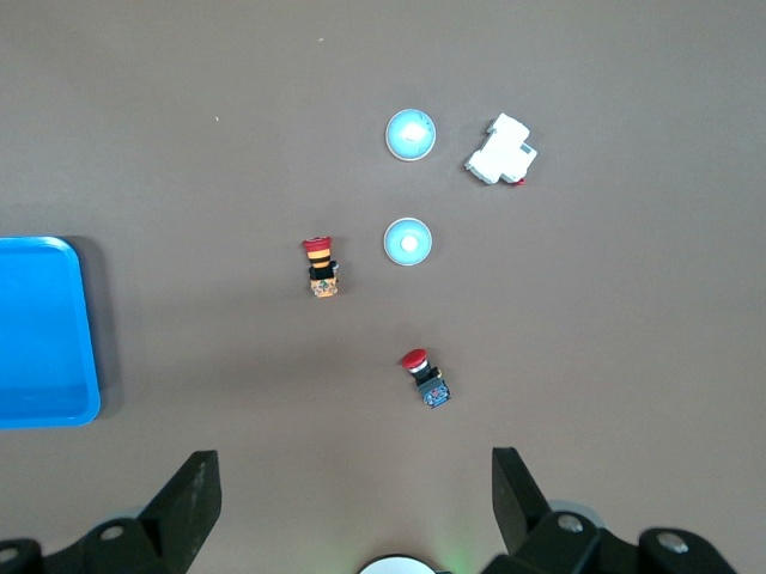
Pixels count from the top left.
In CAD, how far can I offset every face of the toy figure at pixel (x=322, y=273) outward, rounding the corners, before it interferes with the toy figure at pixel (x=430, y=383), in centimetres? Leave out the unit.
13.0

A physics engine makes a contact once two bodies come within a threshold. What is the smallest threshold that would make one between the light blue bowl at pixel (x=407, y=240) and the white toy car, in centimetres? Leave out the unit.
8.9

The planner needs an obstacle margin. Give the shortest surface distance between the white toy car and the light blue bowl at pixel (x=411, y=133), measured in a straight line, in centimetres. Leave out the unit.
5.0

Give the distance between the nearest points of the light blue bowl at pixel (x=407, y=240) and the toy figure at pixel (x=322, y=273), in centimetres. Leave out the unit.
6.5

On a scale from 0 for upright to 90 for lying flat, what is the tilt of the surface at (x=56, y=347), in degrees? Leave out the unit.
89

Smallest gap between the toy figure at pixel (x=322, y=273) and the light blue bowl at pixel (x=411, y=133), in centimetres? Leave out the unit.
13.7

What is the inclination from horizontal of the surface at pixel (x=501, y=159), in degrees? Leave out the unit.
1

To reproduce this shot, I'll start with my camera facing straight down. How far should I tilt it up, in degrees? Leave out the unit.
10

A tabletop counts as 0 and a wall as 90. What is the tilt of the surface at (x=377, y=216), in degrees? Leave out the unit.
0

